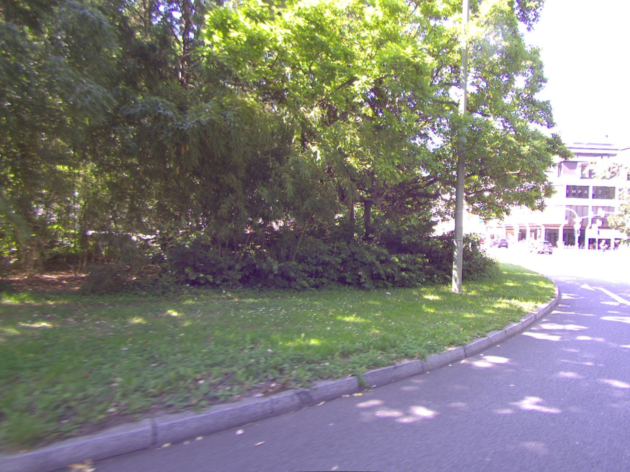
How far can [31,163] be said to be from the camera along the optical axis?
700 centimetres

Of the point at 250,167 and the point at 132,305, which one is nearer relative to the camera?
the point at 132,305

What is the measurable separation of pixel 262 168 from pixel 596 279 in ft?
44.2

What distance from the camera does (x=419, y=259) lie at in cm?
1042

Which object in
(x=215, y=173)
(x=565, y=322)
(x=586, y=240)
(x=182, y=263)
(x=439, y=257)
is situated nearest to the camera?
(x=565, y=322)

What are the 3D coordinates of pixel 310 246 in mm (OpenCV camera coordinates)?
(-107, 241, 9355)

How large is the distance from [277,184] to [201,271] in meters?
2.67

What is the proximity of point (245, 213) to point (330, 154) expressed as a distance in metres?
2.21

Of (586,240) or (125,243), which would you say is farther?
(586,240)

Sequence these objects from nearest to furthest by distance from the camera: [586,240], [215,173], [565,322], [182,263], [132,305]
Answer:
1. [132,305]
2. [565,322]
3. [182,263]
4. [215,173]
5. [586,240]

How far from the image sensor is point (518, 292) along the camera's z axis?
8.93 m

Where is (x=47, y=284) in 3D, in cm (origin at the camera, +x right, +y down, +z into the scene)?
(-508, 89, 774)

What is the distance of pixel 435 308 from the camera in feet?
23.7

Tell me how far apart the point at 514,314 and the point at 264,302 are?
452cm

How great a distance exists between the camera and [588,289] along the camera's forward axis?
1144 cm

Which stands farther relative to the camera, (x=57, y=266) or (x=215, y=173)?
(x=57, y=266)

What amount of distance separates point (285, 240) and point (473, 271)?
6.36 metres

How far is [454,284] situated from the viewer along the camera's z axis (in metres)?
9.45

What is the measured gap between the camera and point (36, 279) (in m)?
7.68

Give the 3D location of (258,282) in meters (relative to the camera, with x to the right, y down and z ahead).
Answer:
(-1.25, 1.01, 8.85)

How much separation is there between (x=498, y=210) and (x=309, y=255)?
9.92 metres

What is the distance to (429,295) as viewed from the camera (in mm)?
8319

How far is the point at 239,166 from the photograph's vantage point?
8686mm
